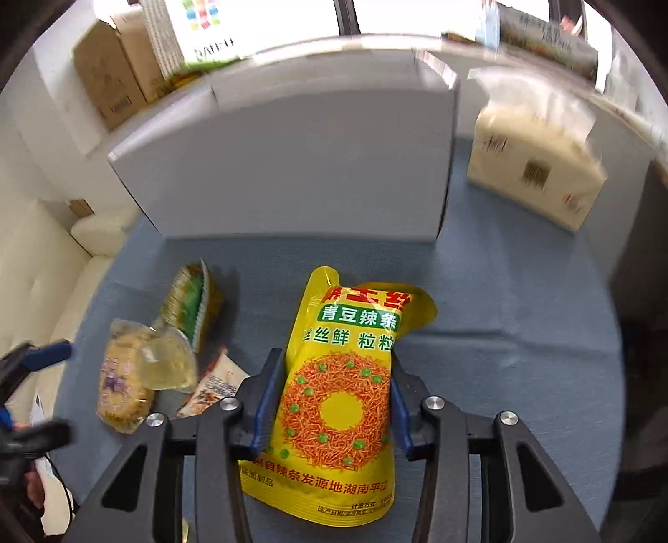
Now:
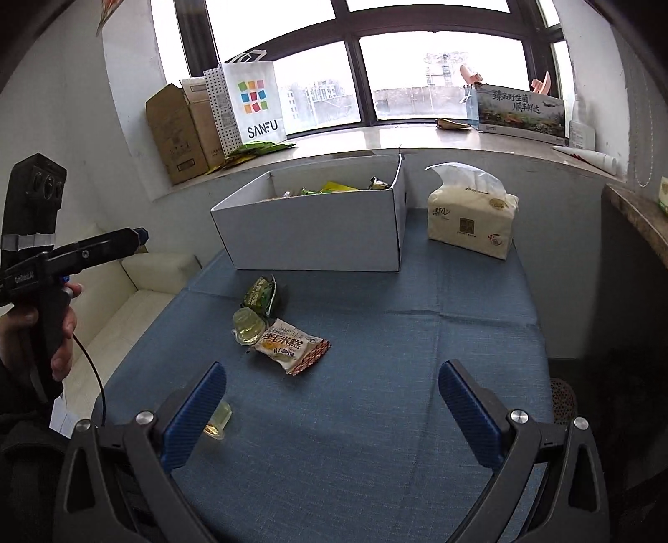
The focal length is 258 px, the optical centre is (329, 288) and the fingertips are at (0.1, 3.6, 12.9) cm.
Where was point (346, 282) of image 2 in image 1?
[343, 263]
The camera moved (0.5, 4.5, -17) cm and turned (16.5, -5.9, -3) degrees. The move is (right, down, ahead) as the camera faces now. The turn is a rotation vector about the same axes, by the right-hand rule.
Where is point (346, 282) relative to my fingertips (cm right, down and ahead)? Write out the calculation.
Match in image 1: (343, 263)
Lens distortion: small
Corrected for the turn = (343, 263) rotated by (-16.5, 5.9, 3) degrees = (370, 340)
Shift in y = 340 - 282 = 58 px
Pixels from centre = 340 - 288 = 52 px
Depth = (focal length * move down - pixels from centre * move ahead) / shift = (258 * 4.5 - 52 * (-17)) / 58 = (1161 - (-884)) / 58 = 2045 / 58 = 35.3 cm
Right of the camera = (x - centre x) * depth / focal length = (346 - 329) * 35.3 / 258 = 2.3 cm
Down from the camera = (y - centre y) * depth / focal length = (282 - 288) * 35.3 / 258 = -0.8 cm
From the fingertips = (right, down, depth) - fingertips = (2.3, -0.8, 35.3) - (0.1, 3.6, 12.9) = (2.2, -4.4, 22.4) cm
Would closing now pinch that exact spot? no
